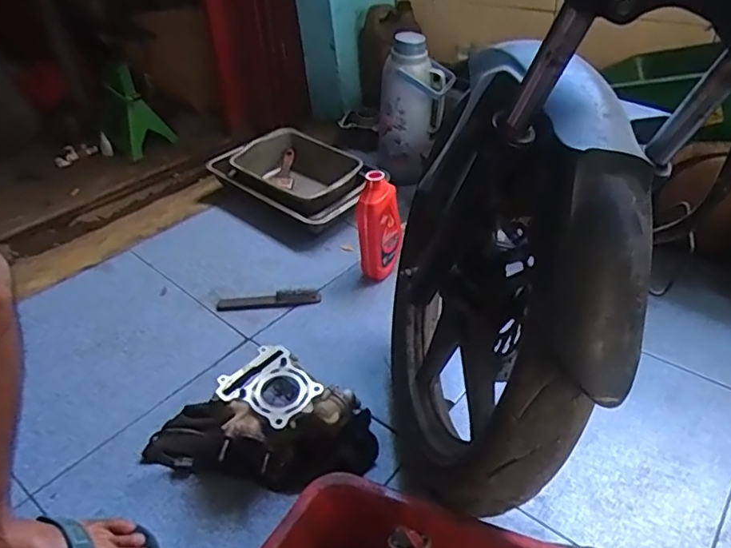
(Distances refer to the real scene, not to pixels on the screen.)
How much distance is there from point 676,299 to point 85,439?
110.9 cm

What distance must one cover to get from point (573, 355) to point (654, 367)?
0.61 metres

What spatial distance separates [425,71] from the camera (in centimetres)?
135.0

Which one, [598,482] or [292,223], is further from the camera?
[292,223]

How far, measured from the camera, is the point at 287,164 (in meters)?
1.51

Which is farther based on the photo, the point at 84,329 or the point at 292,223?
the point at 292,223

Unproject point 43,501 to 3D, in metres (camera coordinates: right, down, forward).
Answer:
(-0.474, 0.336, 0.859)

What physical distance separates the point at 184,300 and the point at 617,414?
33.72 inches

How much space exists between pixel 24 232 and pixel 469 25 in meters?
1.37

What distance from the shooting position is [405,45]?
1.32 metres

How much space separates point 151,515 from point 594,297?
2.301 feet

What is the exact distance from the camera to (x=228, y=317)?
114.1 centimetres

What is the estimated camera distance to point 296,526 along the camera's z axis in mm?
614

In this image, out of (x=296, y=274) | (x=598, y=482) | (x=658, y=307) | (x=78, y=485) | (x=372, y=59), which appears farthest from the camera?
(x=372, y=59)

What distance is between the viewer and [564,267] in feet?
1.45

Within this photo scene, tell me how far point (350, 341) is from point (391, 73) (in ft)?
2.26

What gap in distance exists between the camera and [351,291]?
119.6 centimetres

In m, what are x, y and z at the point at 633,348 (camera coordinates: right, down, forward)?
(0.217, 0.060, 0.429)

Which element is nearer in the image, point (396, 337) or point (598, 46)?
point (396, 337)

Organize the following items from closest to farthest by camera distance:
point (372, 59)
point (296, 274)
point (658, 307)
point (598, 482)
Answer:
point (598, 482) → point (658, 307) → point (296, 274) → point (372, 59)

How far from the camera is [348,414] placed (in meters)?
0.85

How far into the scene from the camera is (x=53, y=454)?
92.8 cm

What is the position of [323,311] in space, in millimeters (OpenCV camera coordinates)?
(-83, 77, 1128)
